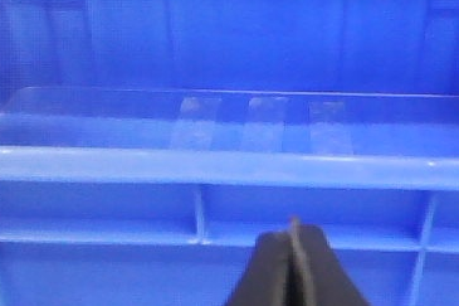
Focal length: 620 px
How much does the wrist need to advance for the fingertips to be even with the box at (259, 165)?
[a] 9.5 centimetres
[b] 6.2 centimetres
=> [b] 6.2 centimetres
